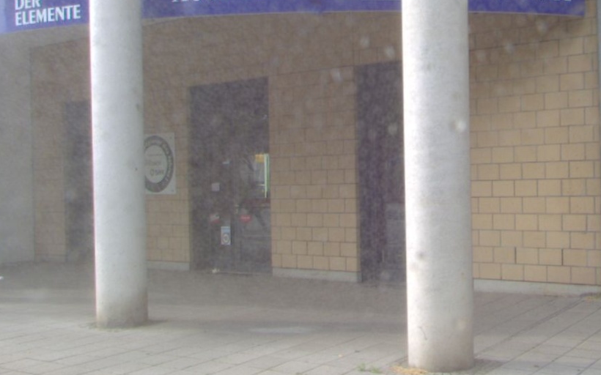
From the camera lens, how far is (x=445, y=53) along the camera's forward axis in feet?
16.8

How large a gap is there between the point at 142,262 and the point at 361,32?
4.44 m

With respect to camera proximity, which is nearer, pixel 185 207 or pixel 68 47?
pixel 185 207

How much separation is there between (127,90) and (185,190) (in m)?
4.93

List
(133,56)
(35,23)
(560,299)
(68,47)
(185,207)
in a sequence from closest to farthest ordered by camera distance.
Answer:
(133,56)
(560,299)
(35,23)
(185,207)
(68,47)

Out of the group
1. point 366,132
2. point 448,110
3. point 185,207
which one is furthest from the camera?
point 185,207

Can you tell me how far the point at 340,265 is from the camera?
10349mm

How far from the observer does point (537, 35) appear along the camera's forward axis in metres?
8.43

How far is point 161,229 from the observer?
1275 centimetres

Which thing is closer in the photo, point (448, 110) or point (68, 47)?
point (448, 110)

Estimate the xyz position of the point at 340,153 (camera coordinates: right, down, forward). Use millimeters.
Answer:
(598, -471, 10350)

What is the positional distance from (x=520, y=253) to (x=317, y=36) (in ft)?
14.0

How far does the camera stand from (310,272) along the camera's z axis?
35.2 feet

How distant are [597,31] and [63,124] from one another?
10.3 metres

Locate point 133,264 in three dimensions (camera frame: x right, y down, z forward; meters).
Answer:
(-1.66, 0.75, 7.58)

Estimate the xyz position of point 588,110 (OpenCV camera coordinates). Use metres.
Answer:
(3.36, -0.86, 8.03)

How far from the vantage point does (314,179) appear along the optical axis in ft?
35.0

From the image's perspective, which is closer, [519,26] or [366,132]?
[519,26]

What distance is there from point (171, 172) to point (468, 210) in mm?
8156

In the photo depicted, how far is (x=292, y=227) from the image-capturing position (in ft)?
35.9

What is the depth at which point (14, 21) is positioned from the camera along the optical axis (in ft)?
29.6

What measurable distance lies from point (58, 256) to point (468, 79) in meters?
11.3

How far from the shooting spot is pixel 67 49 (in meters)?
14.4
